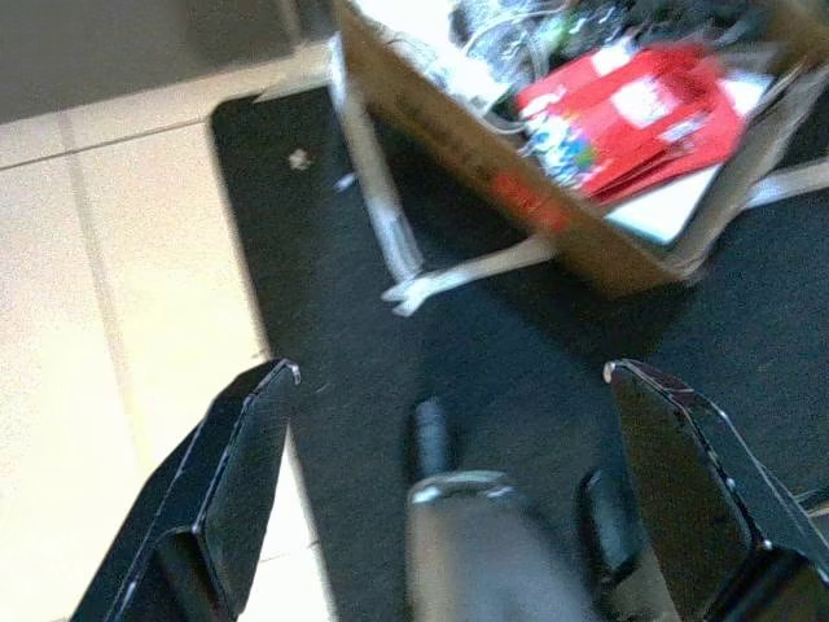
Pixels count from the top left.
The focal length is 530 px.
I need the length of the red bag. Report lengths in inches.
7.9 in
